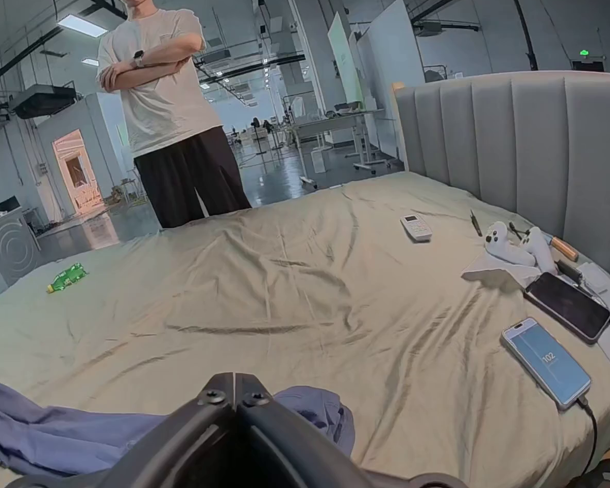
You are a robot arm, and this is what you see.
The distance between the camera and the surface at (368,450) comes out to 25.9 centimetres.
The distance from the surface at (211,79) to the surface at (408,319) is 763.9 centimetres.
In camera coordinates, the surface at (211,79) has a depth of 633.1 centimetres.
